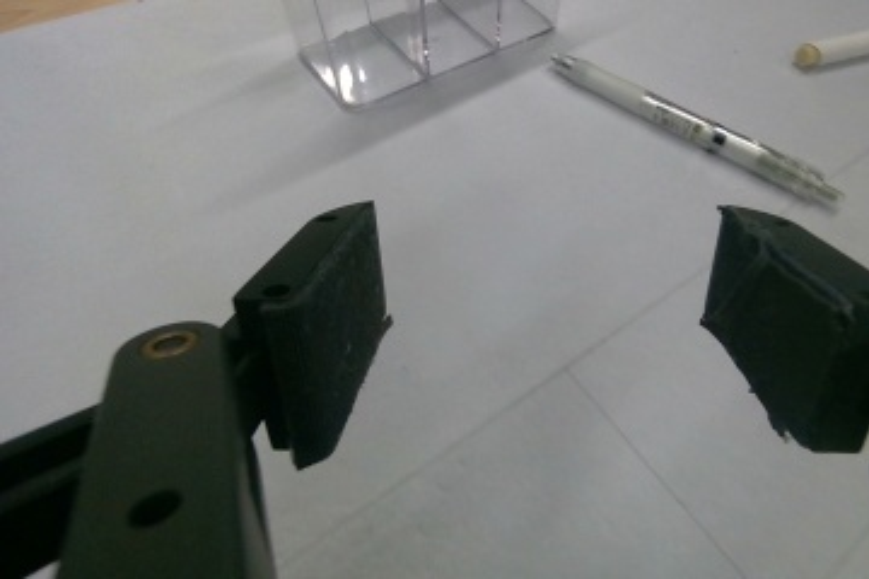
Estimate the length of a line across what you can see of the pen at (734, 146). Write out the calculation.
Real size ≈ 14.4 cm
Edge pixels: (553, 58), (839, 198)
Size in pixels = √((839 - 553)² + (198 - 58)²) = 318 px
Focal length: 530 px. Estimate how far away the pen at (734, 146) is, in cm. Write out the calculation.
Depth = focal length · real size / size in pixels = 530 · 14.4 / 318 = 24.0 cm
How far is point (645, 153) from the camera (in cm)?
23.4
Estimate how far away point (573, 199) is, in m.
0.217
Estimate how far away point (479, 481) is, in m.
0.155
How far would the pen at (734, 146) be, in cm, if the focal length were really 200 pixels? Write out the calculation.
Depth = focal length · real size / size in pixels = 200 · 14.4 / 318 = 9.1 cm
